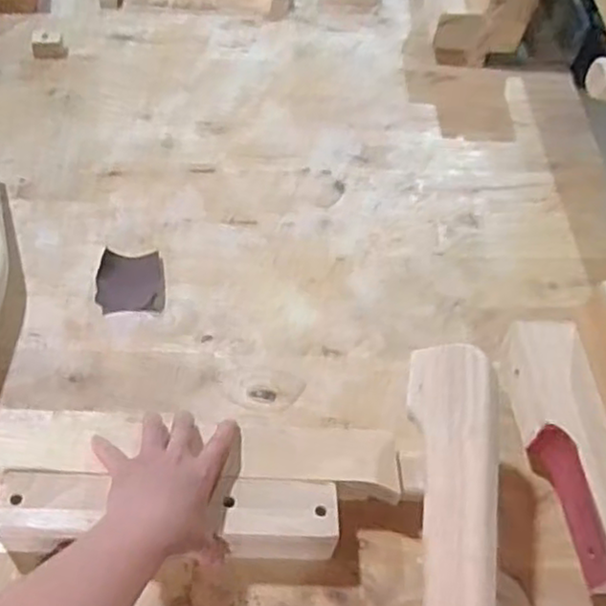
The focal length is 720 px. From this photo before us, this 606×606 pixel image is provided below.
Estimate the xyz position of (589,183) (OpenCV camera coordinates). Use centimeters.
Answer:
(34.4, -14.1, 94.9)

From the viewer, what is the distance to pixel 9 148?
90.3cm

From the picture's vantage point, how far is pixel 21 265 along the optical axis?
30.88 inches

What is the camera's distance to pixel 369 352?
76.0cm

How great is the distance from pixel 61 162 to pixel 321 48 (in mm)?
415

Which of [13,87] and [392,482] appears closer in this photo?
[392,482]

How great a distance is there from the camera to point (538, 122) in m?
1.013

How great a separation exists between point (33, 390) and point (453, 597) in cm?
43.3

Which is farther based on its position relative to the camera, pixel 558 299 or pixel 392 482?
pixel 558 299

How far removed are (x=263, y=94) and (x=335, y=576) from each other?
0.658m

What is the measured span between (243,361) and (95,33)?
600 millimetres

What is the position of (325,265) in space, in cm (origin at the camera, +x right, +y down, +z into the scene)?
(2.4, -4.0, 83.4)

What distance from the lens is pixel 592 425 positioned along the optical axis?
0.640m

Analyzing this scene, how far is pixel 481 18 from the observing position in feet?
3.420

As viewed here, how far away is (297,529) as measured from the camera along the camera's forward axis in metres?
0.566

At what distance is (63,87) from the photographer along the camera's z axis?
0.981 m

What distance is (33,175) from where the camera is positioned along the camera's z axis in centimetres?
87.7

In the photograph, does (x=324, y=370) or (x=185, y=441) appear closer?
(x=185, y=441)

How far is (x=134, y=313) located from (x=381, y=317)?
265mm

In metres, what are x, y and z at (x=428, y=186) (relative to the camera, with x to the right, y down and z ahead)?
(0.150, -0.140, 0.930)

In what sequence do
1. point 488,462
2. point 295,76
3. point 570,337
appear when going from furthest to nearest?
point 295,76 → point 570,337 → point 488,462

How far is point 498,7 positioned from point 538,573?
730 millimetres

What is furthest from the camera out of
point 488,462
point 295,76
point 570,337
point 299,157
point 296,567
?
point 295,76
